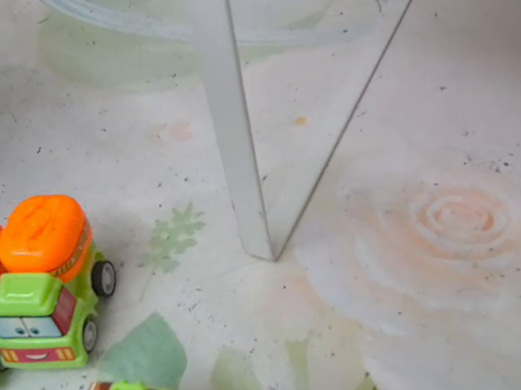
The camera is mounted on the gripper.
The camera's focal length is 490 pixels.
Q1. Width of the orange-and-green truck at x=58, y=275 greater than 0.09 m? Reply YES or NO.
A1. NO

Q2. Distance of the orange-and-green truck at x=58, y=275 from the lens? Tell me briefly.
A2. Around 0.160 m.

